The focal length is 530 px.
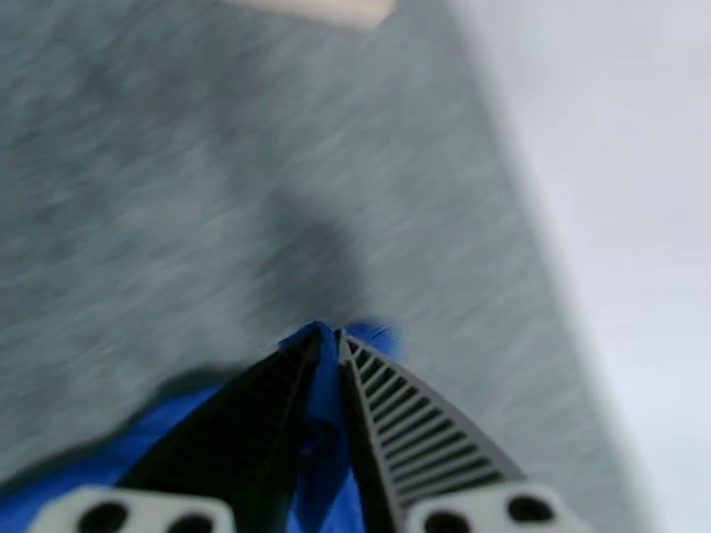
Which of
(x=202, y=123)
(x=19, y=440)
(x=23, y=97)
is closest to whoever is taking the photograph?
(x=19, y=440)

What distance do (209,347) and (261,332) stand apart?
0.025 metres

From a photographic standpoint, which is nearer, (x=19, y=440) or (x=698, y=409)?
(x=19, y=440)

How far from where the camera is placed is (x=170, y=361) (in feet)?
0.754

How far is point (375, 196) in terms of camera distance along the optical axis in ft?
0.993

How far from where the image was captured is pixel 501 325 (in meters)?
0.328

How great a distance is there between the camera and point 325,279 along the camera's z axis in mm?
275

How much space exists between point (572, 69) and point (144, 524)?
361 millimetres

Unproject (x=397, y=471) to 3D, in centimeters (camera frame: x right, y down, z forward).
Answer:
(0.7, 3.3, 8.5)

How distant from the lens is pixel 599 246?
35.9cm

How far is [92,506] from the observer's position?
7.2 centimetres

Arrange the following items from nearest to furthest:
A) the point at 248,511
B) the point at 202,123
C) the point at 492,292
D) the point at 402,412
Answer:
the point at 248,511
the point at 402,412
the point at 202,123
the point at 492,292

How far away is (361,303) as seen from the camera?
0.928 ft

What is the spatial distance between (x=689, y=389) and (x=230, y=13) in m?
0.355

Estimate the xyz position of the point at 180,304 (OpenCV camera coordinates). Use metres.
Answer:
(-0.078, 0.017, 0.236)

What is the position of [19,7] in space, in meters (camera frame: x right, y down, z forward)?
(-0.146, -0.113, 0.228)

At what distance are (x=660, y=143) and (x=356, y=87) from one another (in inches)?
7.19

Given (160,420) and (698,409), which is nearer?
(160,420)

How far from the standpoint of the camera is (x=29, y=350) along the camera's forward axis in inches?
8.09

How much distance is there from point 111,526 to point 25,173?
19.1 centimetres

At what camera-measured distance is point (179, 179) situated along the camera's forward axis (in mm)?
248

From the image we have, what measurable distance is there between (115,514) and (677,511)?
1.351 feet

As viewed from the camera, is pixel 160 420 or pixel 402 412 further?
pixel 160 420
